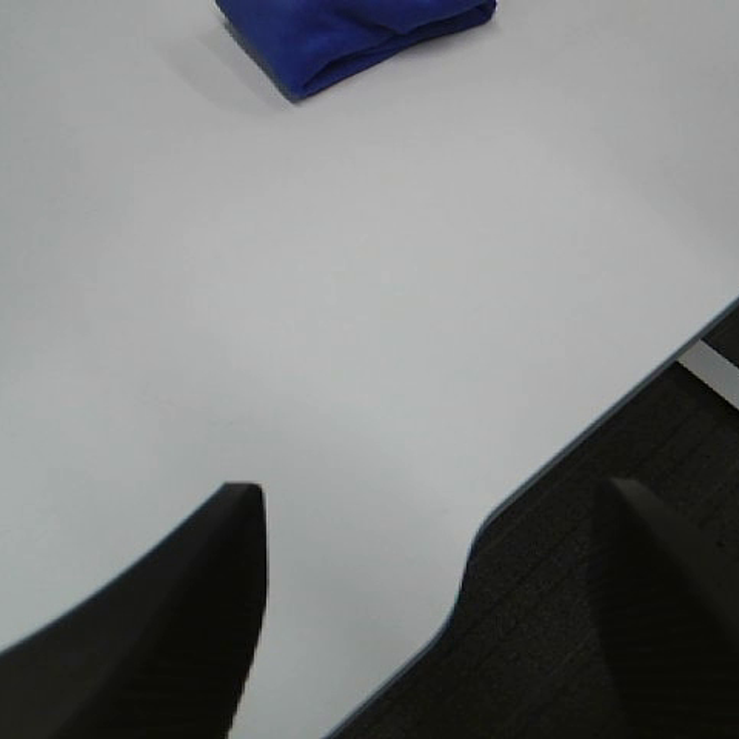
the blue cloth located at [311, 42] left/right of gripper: Left.
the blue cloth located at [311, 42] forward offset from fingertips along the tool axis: 438 millimeters.
